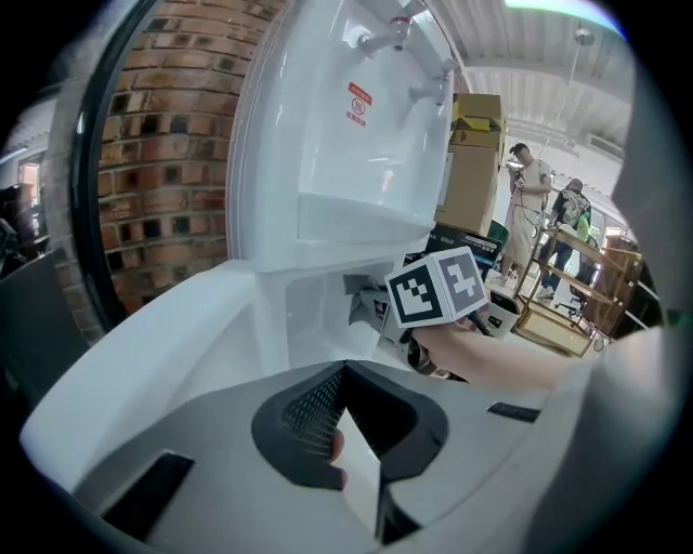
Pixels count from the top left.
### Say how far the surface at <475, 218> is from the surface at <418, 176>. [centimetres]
21.4cm

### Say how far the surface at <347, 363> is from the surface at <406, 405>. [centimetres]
4.6cm

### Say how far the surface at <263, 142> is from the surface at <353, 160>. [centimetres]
11.2cm

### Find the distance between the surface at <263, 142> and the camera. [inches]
3.1in

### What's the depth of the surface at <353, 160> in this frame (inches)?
6.4in

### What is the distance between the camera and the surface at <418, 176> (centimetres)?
24.6cm

